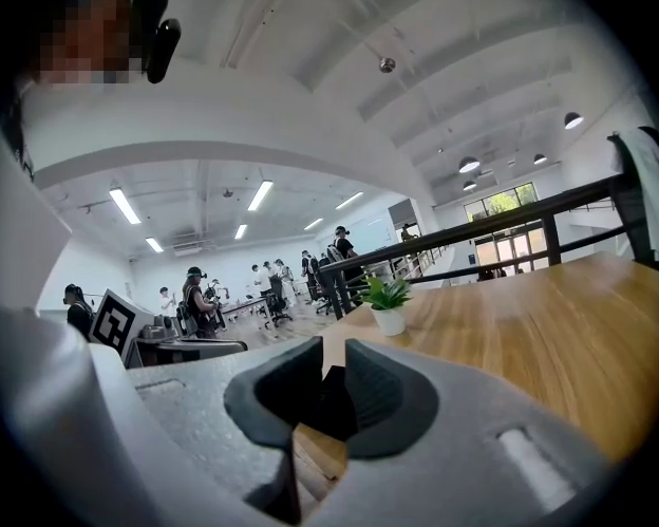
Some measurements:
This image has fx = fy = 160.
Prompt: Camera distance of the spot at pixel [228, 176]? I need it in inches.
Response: about 113.7 inches

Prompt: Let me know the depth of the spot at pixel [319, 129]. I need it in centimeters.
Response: about 168.2 centimeters

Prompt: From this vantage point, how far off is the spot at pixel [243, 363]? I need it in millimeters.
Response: about 64 millimeters

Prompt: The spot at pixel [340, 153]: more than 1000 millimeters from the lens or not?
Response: yes

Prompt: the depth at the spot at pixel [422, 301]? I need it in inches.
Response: about 24.3 inches

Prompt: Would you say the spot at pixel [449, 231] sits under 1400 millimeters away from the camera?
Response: yes

